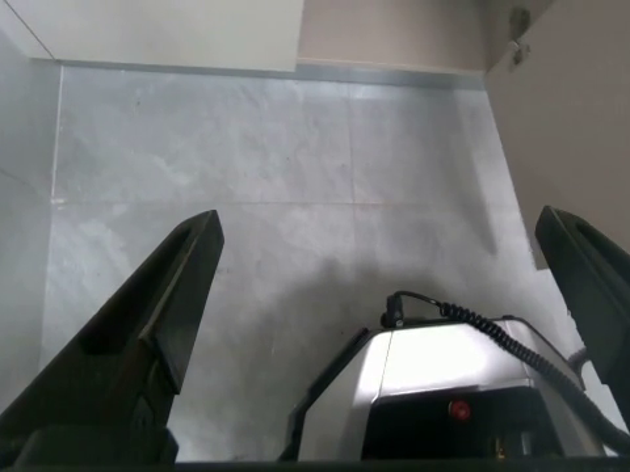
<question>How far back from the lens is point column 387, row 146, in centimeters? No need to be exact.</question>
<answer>about 91 cm</answer>
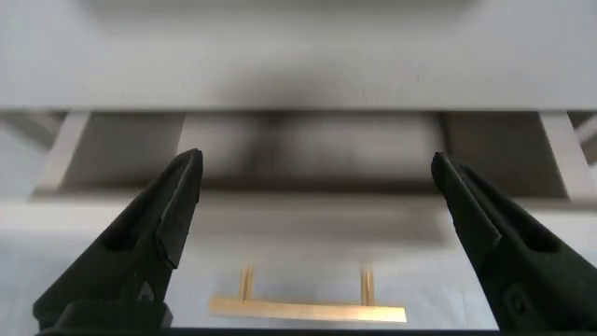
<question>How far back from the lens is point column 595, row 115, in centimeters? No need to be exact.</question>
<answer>about 18 cm</answer>
